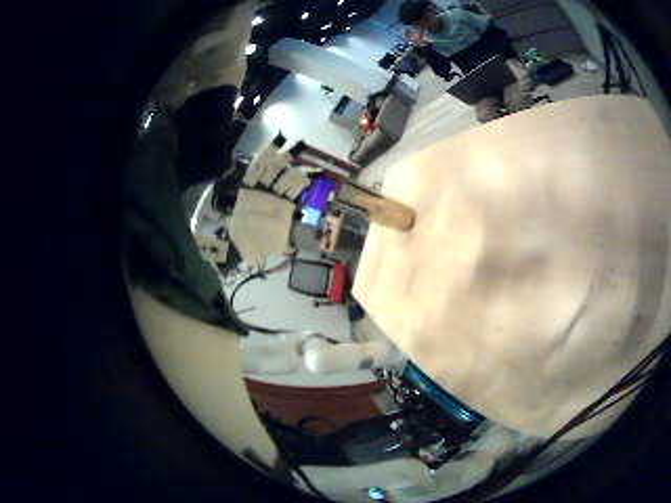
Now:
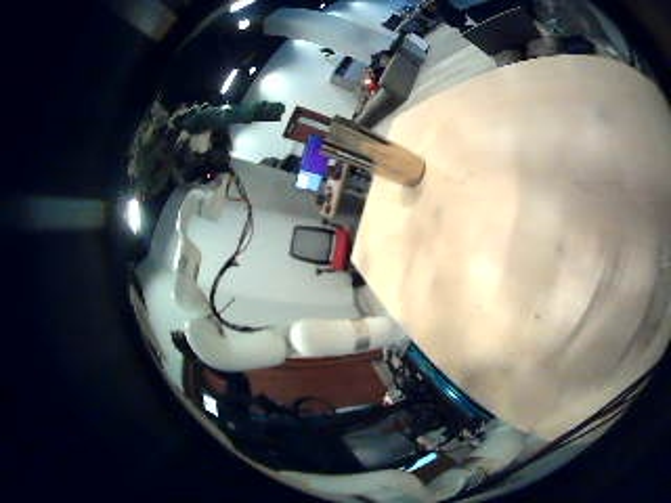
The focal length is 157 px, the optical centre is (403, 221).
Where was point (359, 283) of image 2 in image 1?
[357, 317]
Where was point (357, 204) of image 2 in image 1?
[354, 239]
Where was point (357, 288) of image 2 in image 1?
[354, 322]
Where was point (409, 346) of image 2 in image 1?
[407, 366]
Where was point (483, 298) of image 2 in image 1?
[461, 319]
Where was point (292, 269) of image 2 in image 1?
[292, 302]
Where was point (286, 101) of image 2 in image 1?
[287, 134]
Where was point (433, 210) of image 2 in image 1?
[422, 252]
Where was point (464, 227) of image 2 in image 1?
[445, 265]
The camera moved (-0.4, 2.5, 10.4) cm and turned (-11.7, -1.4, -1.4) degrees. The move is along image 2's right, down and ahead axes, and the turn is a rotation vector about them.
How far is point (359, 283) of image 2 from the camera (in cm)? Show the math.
Match in image 1: (357, 317)
Lens distortion: too large to triangulate
Estimated depth ~ 199.3 cm
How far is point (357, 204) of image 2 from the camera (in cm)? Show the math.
Match in image 1: (354, 239)
Lens distortion: small
With the camera's turn undone = (354, 239) rotated by (11.7, 1.4, 1.4) degrees = (358, 206)
Shift in y = 206 - 204 = 2 px, too small to triangulate
Estimated depth ~ 234.1 cm
